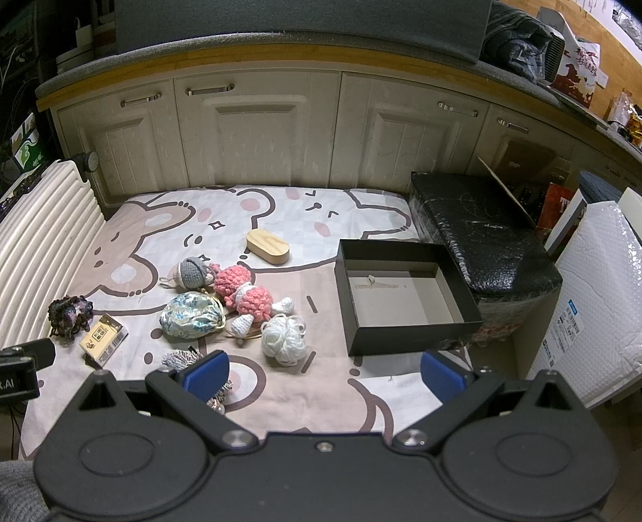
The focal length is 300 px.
In terms of depth, which comes first from the camera: pixel (301, 418) or pixel (262, 83)?
Answer:
Pixel (301, 418)
How far is pixel (302, 383) to pixel (391, 105)? Roughly is fine.
Answer:
561 mm
Checking: how far is pixel (207, 124) from pixel (139, 338)? Roughly is fine.
Answer:
461 mm
Estimate the distance between the camera and pixel (391, 105). Roughly is fine.
Answer:
549 mm
What is the true 3D distance from pixel (344, 70) to pixel (262, 83)? Roughly is fine.
Answer:
165 mm
Range to pixel (139, 338)? Roughly is fine.
Answer:
390 mm
